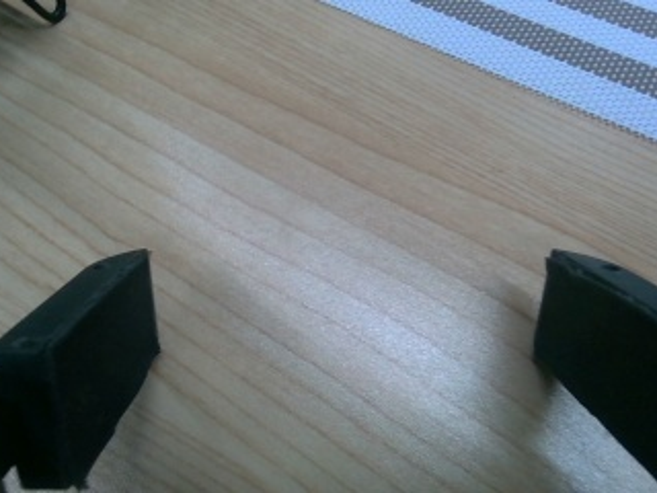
Is the placemat near (x=610, y=72) or the surface at (x=140, y=399) the nearer one?
=> surface at (x=140, y=399)
Compute the depth of the surface at (x=565, y=159) in camera coordinates. In metres, please. Just the number.
=> 0.121
I need the actual distance from the placemat near (x=610, y=72) to the surface at (x=257, y=331), not the on-screen one. In metres, please. Just the number.
=> 0.124
What's the length of the vector from the surface at (x=565, y=159) to the surface at (x=31, y=97)? In metres, please. Just the number.
=> 0.153
Is the surface at (x=604, y=418) farther from the camera than the surface at (x=257, y=331), or is it the other way around?
=> surface at (x=257, y=331)
Is the camera more than 0.17 m away from the surface at (x=460, y=352)?
=> No
